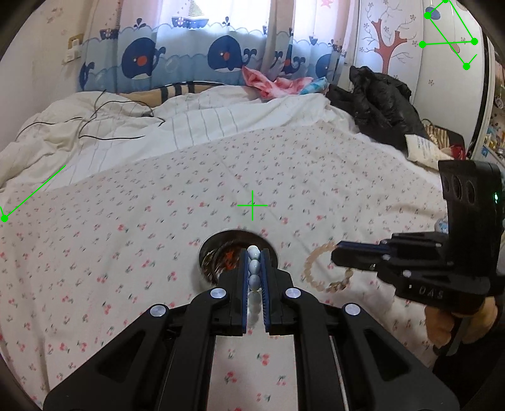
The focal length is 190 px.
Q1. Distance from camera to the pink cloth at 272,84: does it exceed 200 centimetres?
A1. no

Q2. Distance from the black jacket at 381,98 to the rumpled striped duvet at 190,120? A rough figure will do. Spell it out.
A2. eighty-seven centimetres

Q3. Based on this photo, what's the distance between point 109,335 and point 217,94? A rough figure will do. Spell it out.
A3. one hundred centimetres

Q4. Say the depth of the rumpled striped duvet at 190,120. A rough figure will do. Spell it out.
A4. sixty centimetres

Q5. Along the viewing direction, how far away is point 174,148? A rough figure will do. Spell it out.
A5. fifty-three centimetres

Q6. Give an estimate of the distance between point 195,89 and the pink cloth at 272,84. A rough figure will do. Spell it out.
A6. forty centimetres

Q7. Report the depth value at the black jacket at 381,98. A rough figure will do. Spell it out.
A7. sixty-seven centimetres

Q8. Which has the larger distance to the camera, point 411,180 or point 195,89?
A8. point 195,89

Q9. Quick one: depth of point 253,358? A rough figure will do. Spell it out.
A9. seventeen centimetres

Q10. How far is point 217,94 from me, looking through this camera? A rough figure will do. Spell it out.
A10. eighty-five centimetres

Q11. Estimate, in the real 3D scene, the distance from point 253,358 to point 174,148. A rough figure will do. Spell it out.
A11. fifty-four centimetres

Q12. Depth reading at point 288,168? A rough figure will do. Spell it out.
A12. forty-five centimetres

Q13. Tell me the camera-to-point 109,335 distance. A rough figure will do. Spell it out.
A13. fifteen centimetres

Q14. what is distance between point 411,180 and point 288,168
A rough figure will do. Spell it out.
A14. forty-three centimetres

